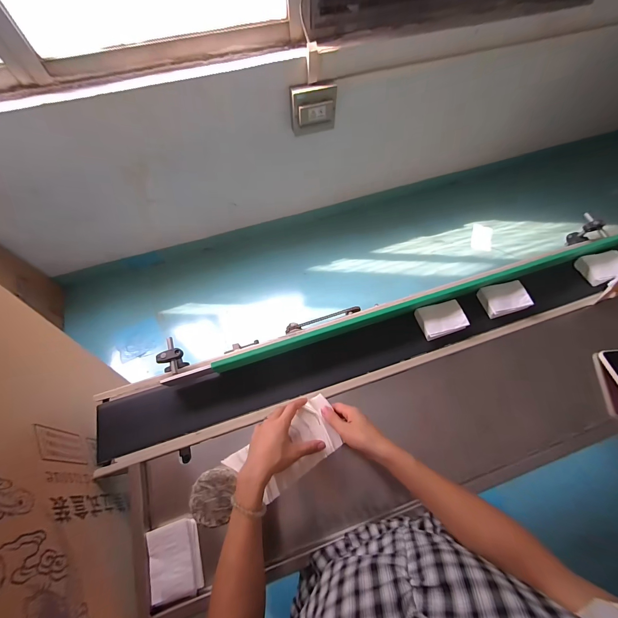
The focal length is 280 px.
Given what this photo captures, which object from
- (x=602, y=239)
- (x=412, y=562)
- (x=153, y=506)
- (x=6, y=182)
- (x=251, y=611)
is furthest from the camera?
(x=6, y=182)

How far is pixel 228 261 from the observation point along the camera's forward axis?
79.58 inches

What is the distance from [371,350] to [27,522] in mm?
659

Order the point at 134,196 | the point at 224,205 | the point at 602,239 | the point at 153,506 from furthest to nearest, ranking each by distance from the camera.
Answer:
the point at 224,205 → the point at 134,196 → the point at 602,239 → the point at 153,506

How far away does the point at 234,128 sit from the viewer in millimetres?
1599

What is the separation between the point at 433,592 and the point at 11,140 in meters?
1.95

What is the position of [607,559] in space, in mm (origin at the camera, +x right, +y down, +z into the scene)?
(1538, 1290, 1441)

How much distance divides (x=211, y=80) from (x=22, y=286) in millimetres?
1478

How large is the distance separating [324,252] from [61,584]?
1.82 m

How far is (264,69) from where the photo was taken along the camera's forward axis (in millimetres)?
1433

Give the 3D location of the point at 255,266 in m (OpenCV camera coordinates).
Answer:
(-0.392, -0.307, 2.039)

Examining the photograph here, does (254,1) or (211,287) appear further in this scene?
(211,287)

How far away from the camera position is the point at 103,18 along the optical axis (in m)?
1.01

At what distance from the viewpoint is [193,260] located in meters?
1.98

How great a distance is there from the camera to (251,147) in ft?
5.52

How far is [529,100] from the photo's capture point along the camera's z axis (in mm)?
1634

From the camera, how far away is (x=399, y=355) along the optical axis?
2.274 ft

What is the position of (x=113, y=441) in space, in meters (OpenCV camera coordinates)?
(-0.417, 0.283, 0.596)

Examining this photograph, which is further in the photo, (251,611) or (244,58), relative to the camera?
(244,58)

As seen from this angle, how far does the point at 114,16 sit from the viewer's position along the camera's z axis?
1.01 meters

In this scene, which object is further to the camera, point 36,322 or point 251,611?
point 36,322

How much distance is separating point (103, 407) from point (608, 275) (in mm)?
1255

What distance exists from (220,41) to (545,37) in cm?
153.9
